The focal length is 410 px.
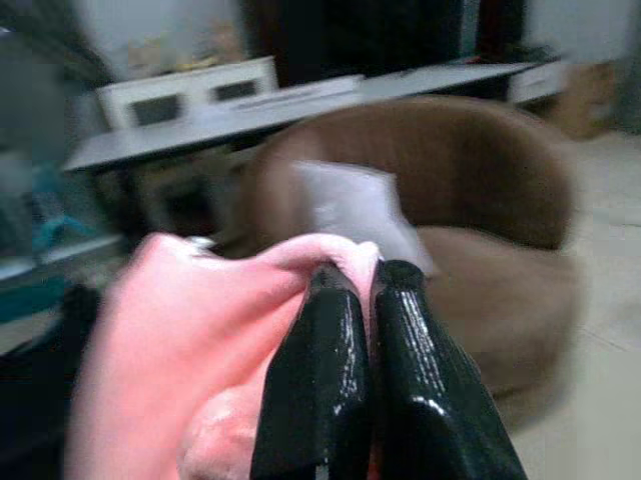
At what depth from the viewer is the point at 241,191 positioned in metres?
1.022

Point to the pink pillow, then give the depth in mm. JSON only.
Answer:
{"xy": [190, 339], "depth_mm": 124}

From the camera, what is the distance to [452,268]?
889 millimetres

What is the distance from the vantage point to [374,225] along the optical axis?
0.854 m

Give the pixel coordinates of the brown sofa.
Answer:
[482,190]

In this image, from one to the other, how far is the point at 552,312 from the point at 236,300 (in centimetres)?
86.6

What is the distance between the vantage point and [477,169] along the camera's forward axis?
103.3cm

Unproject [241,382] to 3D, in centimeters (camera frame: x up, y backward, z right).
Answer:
(-3.8, -10.8, -2.2)

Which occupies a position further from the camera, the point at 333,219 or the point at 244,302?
the point at 333,219

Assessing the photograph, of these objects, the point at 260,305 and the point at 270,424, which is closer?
the point at 270,424

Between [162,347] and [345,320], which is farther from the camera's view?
[162,347]

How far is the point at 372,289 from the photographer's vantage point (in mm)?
82

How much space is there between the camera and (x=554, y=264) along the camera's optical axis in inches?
35.56

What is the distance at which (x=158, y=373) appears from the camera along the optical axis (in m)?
0.124

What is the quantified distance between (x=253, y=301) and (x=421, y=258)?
2.726 feet

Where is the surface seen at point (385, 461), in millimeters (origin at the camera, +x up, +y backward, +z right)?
(-35, -64, 10)

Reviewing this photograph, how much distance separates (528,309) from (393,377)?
867mm

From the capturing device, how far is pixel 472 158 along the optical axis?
1.044 metres
